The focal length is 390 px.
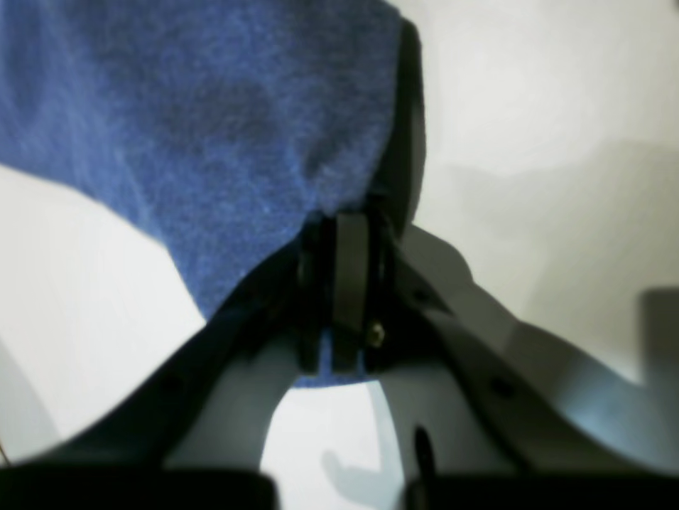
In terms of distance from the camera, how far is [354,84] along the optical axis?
0.11m

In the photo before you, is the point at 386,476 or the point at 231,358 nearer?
the point at 231,358

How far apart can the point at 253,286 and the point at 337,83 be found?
6.1 cm

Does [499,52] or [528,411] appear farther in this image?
[499,52]

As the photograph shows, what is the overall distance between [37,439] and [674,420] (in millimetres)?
409

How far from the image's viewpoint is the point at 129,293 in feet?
0.64

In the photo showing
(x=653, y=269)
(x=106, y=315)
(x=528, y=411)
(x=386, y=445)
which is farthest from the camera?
(x=106, y=315)

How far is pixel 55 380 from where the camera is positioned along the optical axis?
267 millimetres

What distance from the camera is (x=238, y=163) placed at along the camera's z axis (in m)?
0.13

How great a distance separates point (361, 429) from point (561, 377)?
6.5cm

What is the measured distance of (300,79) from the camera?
0.360 feet

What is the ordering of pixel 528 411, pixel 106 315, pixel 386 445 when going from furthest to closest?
pixel 106 315, pixel 386 445, pixel 528 411

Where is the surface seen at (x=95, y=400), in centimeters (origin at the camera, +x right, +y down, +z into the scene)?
(-14.8, 8.8, 23.4)

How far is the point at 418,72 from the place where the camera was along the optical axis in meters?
0.11

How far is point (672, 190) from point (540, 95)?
0.116 feet

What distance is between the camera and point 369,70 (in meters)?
0.11

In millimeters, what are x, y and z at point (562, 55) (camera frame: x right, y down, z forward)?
(52, -46, 89)

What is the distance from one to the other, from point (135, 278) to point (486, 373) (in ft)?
0.58

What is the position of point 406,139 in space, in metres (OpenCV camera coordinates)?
(0.019, -0.033, 0.111)

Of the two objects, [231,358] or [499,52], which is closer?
[231,358]

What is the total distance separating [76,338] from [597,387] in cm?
27.0

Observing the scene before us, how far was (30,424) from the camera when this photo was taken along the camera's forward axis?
0.32 metres

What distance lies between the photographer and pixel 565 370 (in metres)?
0.10
